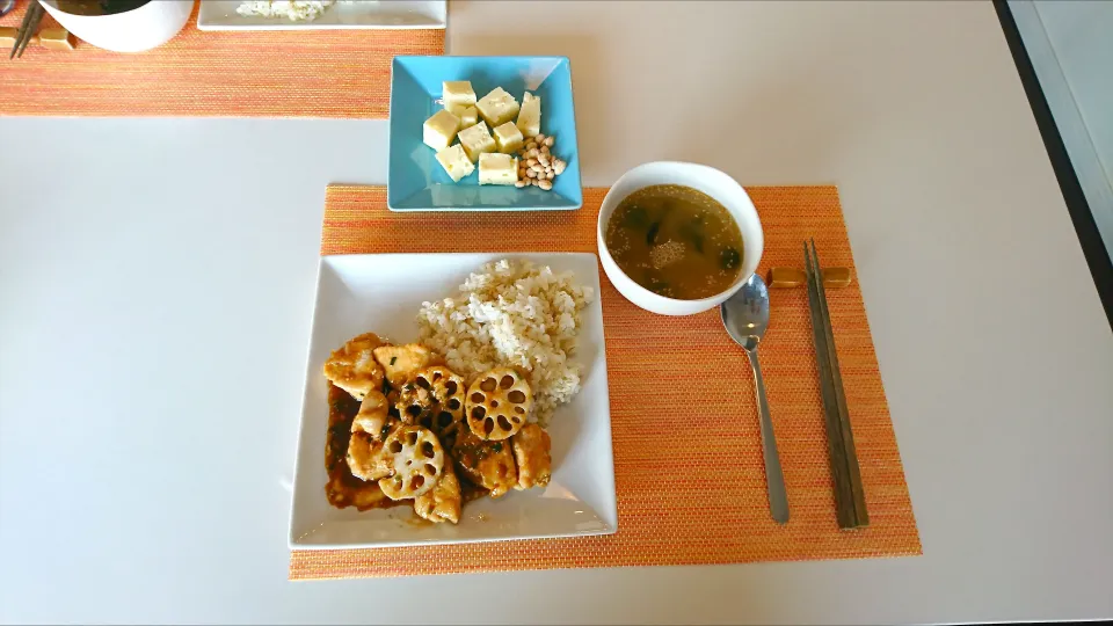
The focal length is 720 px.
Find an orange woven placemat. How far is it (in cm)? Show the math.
Position in the image: (675, 404)
Edge pixels: (322, 250), (897, 464)
Apparent span = √((897 − 322)² + (464 − 250)²) = 614 px
Actual span ≈ 47.1 cm
Distance from the camera = focal length × actual span / apparent span = 720 × 47.1 / 614 = 55.2 cm
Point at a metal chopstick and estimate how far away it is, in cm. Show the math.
Position in the image: (834, 402)
Edge pixels: (810, 242), (855, 525)
Apparent span = √((855 − 810)² + (525 − 242)²) = 287 px
Actual span ≈ 21.6 cm
Distance from the camera = focal length × actual span / apparent span = 720 × 21.6 / 287 = 54.2 cm
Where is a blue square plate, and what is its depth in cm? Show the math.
Position in the image: (484, 78)
Edge pixels: (391, 143), (574, 119)
Apparent span = √((574 − 391)² + (143 − 119)²) = 185 px
Actual span ≈ 16.0 cm
Distance from the camera = focal length × actual span / apparent span = 720 × 16.0 / 185 = 62.3 cm
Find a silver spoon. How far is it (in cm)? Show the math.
Position in the image: (749, 336)
Edge pixels: (744, 283), (781, 522)
Apparent span = √((781 − 744)² + (522 − 283)²) = 242 px
Actual span ≈ 19.3 cm
Distance from the camera = focal length × actual span / apparent span = 720 × 19.3 / 242 = 57.4 cm
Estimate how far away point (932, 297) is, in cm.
61.4
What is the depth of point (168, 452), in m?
0.530
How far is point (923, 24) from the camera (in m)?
0.749
